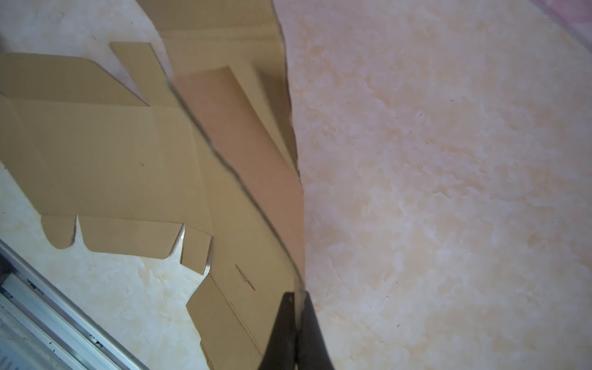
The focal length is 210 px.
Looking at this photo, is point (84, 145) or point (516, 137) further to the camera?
point (516, 137)

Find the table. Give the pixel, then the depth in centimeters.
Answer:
(449,192), 28.6 centimeters

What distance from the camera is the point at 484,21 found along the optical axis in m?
0.289

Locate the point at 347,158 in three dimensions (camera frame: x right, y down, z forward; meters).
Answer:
(0.073, -0.035, 0.287)

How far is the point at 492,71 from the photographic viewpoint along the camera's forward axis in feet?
0.946

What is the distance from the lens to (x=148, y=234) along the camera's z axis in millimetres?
276

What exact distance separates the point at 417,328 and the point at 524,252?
0.178 meters

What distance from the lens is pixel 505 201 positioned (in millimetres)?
286

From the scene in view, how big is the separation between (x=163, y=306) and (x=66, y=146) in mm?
227

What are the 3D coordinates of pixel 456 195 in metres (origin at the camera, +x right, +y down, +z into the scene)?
(0.224, 0.012, 0.286)

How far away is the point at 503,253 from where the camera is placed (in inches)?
11.23

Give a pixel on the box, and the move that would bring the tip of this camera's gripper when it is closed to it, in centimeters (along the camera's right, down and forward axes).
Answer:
(112,153), offset (-22.8, -8.9, 16.5)

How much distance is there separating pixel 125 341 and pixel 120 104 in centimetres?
29.8

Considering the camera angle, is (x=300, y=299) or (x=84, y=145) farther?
(x=84, y=145)

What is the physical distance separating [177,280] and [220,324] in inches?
3.78

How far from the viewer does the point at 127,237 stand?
27.8 cm

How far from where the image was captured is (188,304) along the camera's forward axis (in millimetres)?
266

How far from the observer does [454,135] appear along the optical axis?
0.942 feet

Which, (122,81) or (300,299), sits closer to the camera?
(300,299)
